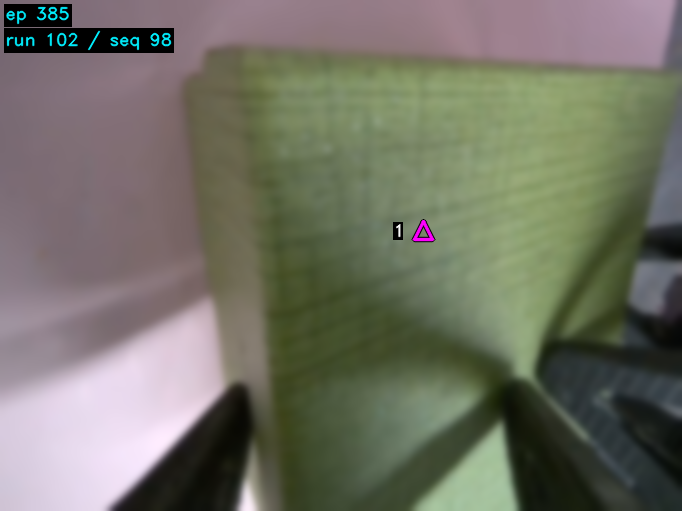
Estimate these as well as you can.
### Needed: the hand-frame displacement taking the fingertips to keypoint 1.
Right: 0.8 centimeters, up: 5.5 centimeters and back: 0.7 centimeters

